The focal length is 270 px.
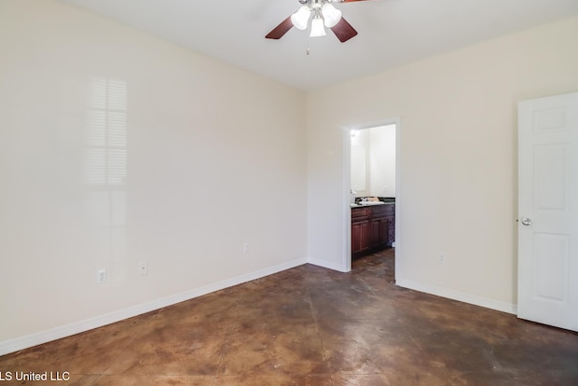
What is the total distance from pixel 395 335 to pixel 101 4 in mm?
3745

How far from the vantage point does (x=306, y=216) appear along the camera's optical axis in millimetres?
4453

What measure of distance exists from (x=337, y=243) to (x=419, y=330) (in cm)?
183

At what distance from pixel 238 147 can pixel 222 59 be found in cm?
106

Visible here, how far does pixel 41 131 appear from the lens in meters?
2.12

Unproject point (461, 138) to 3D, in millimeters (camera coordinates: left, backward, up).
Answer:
(-1891, -2956, 600)

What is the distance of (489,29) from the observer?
2.57 meters

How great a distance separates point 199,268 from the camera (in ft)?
10.2

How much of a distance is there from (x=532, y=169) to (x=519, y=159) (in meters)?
0.13

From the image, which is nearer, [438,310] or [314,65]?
[438,310]

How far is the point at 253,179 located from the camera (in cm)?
364

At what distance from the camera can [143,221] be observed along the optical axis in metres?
2.65

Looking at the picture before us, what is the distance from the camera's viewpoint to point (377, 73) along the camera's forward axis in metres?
3.58

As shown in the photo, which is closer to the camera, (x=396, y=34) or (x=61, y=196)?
(x=61, y=196)

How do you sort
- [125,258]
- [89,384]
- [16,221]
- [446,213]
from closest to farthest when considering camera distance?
[89,384] < [16,221] < [125,258] < [446,213]

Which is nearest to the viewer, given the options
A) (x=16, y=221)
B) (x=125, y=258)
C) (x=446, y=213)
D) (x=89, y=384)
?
(x=89, y=384)

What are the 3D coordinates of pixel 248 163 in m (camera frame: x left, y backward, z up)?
(0.55, -3.58, 0.39)

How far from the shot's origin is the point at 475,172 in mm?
2870

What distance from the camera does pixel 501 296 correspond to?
2.73m

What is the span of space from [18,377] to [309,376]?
192cm

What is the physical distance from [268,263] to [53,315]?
2350mm

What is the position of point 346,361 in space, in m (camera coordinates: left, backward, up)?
(-0.41, -1.91, -1.21)

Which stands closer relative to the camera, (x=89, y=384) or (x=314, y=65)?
(x=89, y=384)
